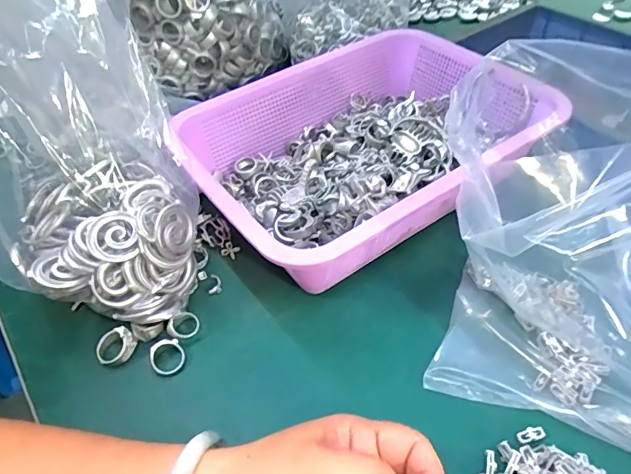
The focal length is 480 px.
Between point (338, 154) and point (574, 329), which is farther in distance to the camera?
point (338, 154)

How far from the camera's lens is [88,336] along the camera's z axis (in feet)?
1.20

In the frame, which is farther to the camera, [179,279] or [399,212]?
[179,279]

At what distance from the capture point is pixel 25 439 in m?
0.25

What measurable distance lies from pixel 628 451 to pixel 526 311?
0.10m

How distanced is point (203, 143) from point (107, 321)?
17.6cm

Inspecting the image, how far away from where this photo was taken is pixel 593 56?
268mm

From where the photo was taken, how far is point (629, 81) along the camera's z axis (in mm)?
266

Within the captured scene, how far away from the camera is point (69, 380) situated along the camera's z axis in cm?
34.3

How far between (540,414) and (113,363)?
29.1cm

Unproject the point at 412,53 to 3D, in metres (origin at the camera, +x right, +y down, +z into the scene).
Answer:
(0.104, -0.198, 0.516)

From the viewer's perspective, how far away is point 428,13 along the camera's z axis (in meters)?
0.71

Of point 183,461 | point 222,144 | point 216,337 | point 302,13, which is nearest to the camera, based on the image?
point 183,461

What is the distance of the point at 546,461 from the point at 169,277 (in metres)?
0.27

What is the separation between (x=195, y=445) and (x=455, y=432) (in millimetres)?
165

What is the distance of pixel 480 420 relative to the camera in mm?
309

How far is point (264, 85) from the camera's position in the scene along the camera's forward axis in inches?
18.01

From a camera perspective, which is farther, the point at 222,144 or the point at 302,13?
the point at 302,13

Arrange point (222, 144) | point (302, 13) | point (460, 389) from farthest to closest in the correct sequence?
point (302, 13) → point (222, 144) → point (460, 389)

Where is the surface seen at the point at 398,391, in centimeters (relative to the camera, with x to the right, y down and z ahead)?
(5.6, 10.4, 32.4)

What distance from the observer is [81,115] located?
0.29m

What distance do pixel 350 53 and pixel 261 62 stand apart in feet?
0.40

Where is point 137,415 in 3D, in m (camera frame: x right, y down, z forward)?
(-0.119, 0.119, 0.321)
